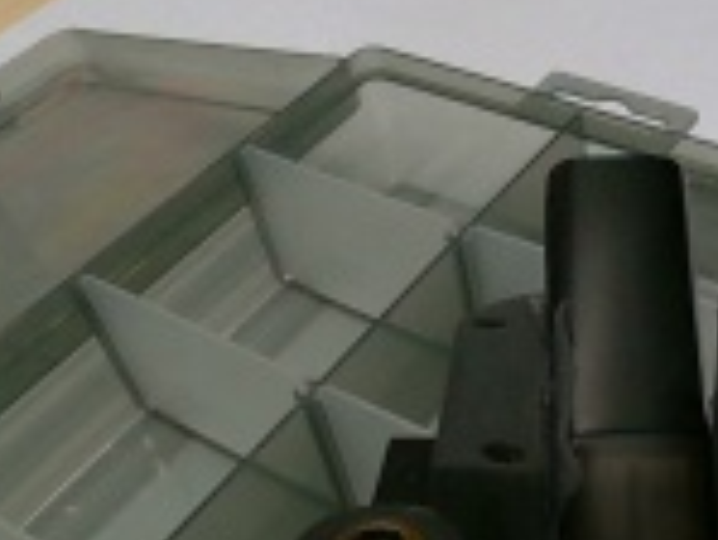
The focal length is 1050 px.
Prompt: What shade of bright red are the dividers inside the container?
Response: The dividers are not red; they are a translucent greyish colour.

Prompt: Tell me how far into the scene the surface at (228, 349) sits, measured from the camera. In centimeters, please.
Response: 20.1

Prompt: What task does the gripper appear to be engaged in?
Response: Apparently reaching into or over a storage container

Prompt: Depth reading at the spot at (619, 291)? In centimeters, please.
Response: 10.9

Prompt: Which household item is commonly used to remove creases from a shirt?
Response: A clothes iron

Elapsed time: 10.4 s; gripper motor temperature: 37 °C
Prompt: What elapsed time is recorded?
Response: 10.4 s

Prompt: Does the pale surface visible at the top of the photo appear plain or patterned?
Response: Plain

